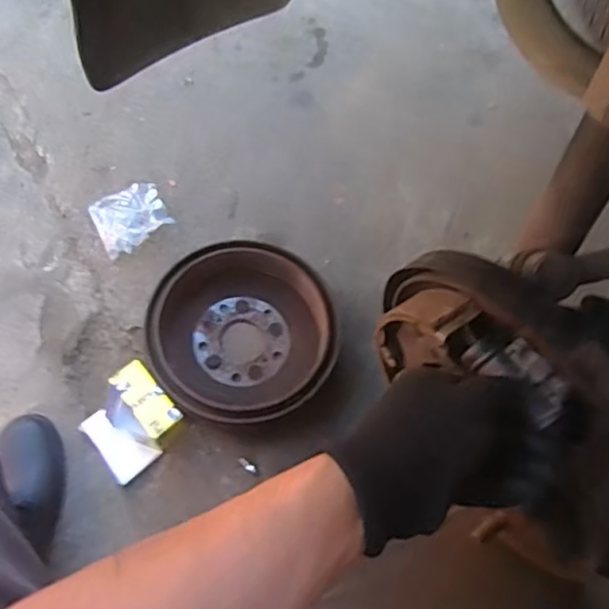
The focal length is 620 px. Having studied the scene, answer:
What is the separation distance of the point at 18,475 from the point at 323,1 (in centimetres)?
109.3

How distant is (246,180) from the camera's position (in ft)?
3.503

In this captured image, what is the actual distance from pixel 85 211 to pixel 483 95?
2.675ft

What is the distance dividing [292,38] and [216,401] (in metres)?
0.786

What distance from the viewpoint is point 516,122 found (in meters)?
1.232

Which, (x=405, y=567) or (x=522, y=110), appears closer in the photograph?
(x=405, y=567)

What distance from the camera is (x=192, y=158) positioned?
1.068m

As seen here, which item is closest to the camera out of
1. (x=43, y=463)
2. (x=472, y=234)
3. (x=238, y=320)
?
(x=43, y=463)

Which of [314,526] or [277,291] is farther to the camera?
[277,291]

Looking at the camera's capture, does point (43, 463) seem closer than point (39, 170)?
Yes

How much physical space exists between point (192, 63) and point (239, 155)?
248mm

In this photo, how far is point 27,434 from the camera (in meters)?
0.807

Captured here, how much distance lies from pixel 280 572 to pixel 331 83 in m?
1.034

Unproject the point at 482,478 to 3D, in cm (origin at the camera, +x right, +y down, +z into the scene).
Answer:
(10.1, 9.7, 39.2)

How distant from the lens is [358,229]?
1.036 meters

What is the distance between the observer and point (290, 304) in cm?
95.4

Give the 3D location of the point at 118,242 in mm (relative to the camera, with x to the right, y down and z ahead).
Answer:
(-302, -105, 962)

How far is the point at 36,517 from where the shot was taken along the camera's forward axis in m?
0.788

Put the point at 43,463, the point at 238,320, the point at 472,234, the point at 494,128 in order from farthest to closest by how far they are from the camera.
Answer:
the point at 494,128 → the point at 472,234 → the point at 238,320 → the point at 43,463

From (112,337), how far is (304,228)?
0.355m

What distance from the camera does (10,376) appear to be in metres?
0.870

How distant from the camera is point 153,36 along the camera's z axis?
553 millimetres

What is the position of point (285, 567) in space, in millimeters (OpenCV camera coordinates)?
(-12, 126, 326)
